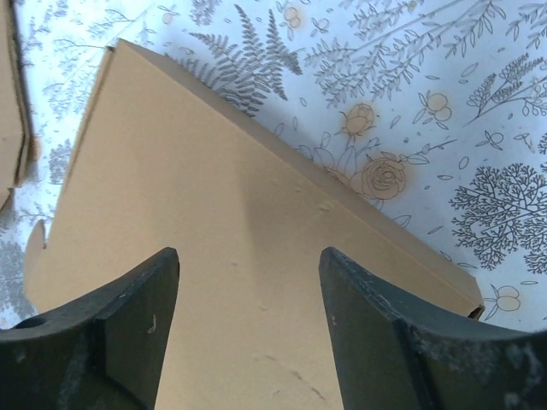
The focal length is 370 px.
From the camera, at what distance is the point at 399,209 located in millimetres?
234

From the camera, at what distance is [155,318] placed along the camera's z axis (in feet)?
0.363

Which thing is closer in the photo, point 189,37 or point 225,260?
point 225,260

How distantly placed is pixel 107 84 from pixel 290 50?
0.124m

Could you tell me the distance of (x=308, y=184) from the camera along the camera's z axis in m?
0.194

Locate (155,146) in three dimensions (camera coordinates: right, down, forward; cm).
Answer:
(-7.5, -3.7, 22.9)

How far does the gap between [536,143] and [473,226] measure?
53 millimetres

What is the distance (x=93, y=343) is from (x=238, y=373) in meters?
0.180

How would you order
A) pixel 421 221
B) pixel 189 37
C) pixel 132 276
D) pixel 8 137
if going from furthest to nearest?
pixel 8 137 → pixel 189 37 → pixel 421 221 → pixel 132 276

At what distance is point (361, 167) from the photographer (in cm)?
24.0

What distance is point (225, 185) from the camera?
0.697 ft

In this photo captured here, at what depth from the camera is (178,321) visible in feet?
0.791

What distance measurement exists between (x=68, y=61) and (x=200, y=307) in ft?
0.907

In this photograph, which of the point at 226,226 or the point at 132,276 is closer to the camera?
the point at 132,276

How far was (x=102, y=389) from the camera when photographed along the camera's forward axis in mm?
73

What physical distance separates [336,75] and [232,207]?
4.26 inches

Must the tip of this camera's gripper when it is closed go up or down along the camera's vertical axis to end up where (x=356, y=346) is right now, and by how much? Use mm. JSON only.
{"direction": "down", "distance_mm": 18}

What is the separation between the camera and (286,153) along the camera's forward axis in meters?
0.223

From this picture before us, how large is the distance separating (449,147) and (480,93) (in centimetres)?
3.1

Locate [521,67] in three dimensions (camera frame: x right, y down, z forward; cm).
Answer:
(12.7, -7.1, 19.7)

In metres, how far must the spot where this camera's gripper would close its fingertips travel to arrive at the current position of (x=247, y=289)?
0.074

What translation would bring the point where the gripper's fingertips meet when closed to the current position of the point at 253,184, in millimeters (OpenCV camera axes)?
(-1, -31, 57)

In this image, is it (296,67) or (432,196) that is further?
(296,67)

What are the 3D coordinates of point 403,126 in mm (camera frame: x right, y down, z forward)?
(77, -47, 225)

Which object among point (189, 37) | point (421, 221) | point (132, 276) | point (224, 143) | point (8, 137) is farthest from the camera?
point (8, 137)

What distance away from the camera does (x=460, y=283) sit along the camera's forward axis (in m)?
0.182

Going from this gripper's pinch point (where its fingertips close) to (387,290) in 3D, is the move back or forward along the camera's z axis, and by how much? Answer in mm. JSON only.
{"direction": "back", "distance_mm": 51}
